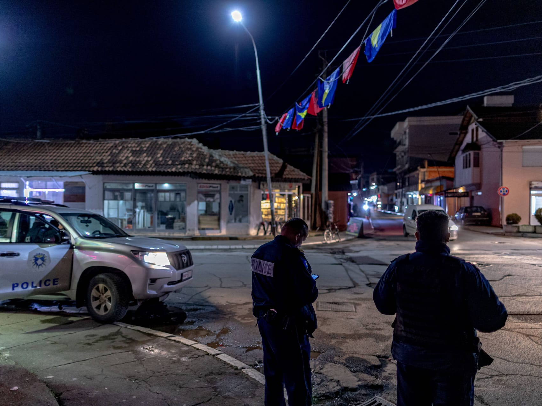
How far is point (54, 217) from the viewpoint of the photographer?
7088mm

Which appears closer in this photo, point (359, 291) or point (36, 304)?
point (36, 304)

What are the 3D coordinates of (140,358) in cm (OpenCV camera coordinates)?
(-158, 189, 522)

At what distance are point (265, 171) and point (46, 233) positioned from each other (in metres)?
18.8

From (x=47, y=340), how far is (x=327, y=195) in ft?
74.6

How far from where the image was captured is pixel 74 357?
520cm

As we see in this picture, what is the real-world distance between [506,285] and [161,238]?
56.2 feet

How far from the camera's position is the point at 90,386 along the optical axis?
4.35 metres

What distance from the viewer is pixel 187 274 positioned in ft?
24.3

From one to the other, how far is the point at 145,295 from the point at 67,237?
1.60 meters

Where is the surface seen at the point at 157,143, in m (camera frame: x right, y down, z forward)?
(-6.70, -3.50, 25.42)

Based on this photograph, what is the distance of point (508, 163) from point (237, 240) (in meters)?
22.4

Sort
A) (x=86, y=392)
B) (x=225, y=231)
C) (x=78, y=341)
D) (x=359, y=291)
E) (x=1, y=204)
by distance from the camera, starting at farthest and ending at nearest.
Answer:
(x=225, y=231) > (x=359, y=291) > (x=1, y=204) > (x=78, y=341) > (x=86, y=392)

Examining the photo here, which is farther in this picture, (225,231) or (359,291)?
(225,231)

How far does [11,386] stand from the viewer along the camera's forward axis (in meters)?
4.17

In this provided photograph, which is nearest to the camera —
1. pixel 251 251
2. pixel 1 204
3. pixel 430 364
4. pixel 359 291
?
pixel 430 364

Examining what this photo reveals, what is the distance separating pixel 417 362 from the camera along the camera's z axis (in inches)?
100

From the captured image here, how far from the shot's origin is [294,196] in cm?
2653

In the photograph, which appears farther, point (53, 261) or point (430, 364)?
point (53, 261)

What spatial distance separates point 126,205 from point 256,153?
8650mm

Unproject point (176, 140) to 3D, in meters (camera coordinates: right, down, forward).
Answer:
(-5.58, -3.66, 25.34)

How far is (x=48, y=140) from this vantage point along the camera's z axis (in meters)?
26.1

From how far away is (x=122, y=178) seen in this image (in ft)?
76.4
